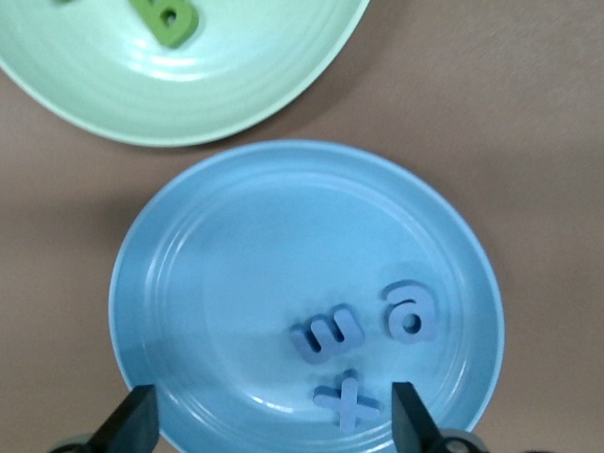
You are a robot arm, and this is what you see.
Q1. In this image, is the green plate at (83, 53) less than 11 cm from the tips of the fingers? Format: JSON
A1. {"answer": false}

